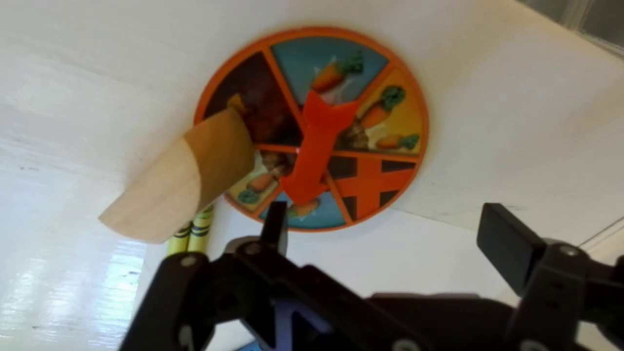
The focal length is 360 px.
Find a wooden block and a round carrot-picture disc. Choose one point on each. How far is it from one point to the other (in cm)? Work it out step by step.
Wooden block: at (206, 160), depth ~ 12.7 cm
Round carrot-picture disc: at (328, 61), depth ~ 13.0 cm
Difference across the image ~ 5.6 cm
Depth difference = 13.0 - 12.7 = 0.3 cm
Straight-line distance = sqrt(difference across the image**2 + depth difference**2) = sqrt(5.6**2 + 0.3**2) = 5.6 cm
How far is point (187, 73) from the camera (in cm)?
12.9
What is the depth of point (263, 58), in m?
0.127
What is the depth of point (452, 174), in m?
0.171
